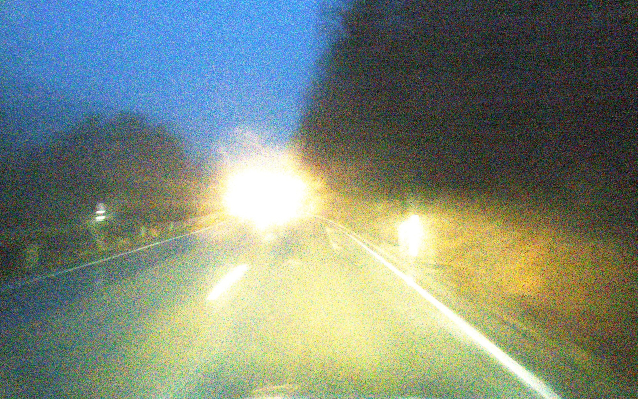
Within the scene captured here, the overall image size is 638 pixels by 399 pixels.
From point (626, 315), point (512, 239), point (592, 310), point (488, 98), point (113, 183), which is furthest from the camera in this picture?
point (488, 98)

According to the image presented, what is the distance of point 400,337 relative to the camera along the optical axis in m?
6.06

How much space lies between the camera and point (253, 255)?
47.0ft

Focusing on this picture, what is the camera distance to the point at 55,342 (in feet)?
18.7

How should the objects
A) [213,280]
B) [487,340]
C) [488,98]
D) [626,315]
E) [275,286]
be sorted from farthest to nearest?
1. [488,98]
2. [213,280]
3. [275,286]
4. [626,315]
5. [487,340]

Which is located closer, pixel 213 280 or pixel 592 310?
pixel 592 310

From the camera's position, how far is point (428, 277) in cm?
1034

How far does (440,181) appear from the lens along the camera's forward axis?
2329 cm

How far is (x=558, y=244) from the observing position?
33.0 ft

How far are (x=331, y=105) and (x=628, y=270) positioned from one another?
40.9 m

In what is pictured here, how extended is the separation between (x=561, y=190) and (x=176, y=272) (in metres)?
8.41

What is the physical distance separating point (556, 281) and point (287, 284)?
4.50 meters

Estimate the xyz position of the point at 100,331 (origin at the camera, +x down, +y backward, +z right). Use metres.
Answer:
(1.45, -6.04, -2.51)

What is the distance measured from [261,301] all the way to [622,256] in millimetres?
5411

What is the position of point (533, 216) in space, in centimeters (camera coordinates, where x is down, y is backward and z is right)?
(47, -1326, 518)

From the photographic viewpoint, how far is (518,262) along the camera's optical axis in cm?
1027

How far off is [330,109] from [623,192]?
38.7m

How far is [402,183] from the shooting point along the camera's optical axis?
30937 mm

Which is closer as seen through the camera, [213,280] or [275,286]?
[275,286]

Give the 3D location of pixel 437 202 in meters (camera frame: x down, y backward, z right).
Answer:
(0.27, -23.59, 4.98)

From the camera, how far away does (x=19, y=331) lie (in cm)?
612

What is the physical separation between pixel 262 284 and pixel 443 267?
13.1ft

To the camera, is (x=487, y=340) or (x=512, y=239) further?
(x=512, y=239)
